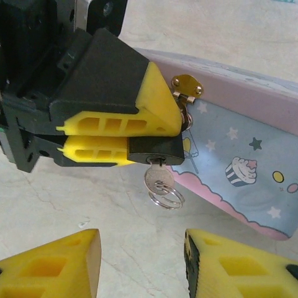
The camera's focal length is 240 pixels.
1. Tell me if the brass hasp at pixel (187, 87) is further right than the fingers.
Yep
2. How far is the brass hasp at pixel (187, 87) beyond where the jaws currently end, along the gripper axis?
7.6 cm
